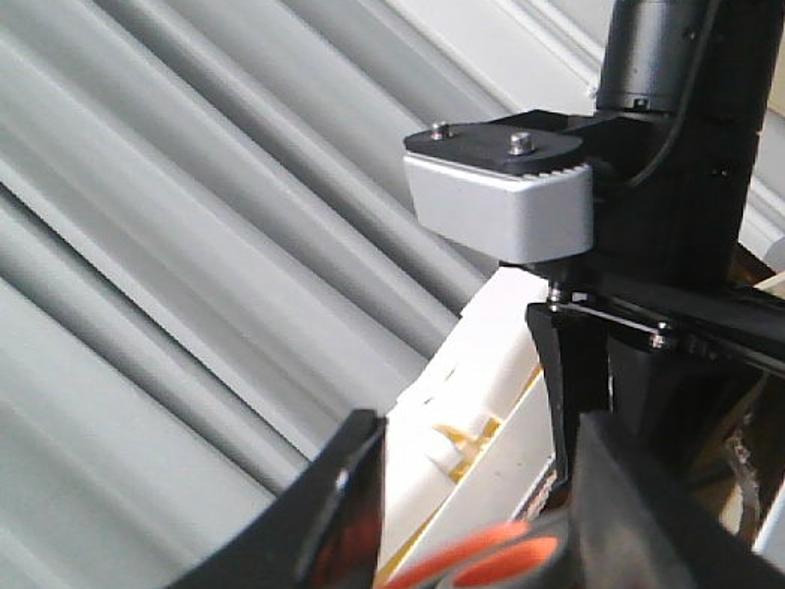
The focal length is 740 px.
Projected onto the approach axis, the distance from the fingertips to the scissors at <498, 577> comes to 5 centimeters.
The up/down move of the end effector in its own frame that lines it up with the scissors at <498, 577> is 7 centimeters down.
